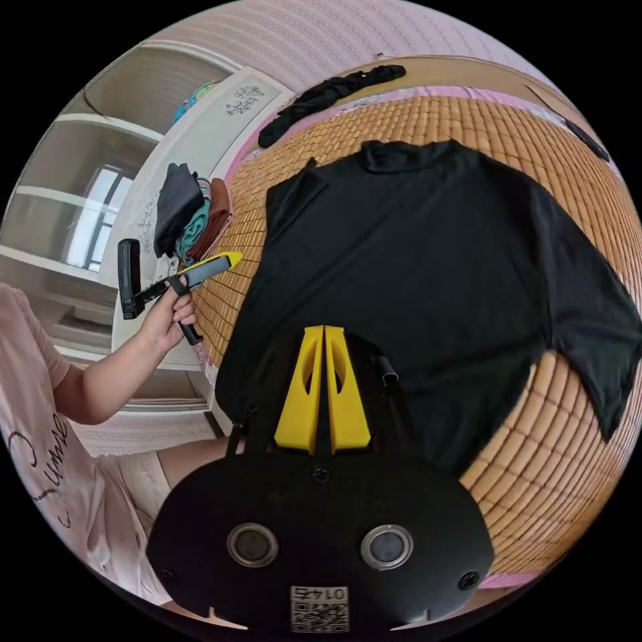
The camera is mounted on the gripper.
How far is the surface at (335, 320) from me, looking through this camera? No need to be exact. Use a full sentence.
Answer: The surface at (335, 320) is at a depth of 23 centimeters.
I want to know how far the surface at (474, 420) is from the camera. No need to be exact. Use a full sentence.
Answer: Looking through the camera, the surface at (474, 420) is about 12 centimeters away.
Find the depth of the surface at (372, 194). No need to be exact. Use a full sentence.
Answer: The z-distance from the camera to the surface at (372, 194) is 22 centimeters.
